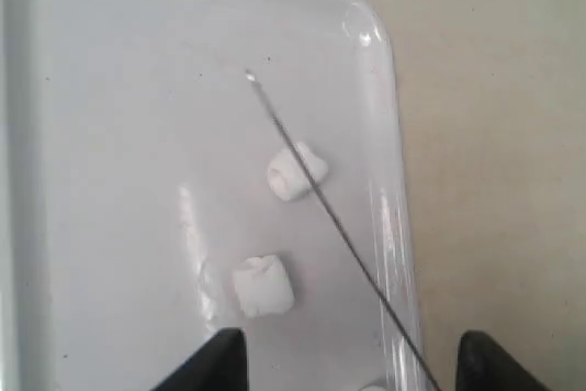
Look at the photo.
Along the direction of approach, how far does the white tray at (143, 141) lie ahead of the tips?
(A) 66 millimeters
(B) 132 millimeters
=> B
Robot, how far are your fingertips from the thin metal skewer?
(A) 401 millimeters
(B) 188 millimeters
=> B
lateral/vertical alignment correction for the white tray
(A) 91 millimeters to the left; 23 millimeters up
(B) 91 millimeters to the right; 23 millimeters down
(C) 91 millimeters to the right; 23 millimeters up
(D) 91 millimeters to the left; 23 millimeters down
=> A
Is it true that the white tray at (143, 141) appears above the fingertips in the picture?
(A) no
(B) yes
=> B
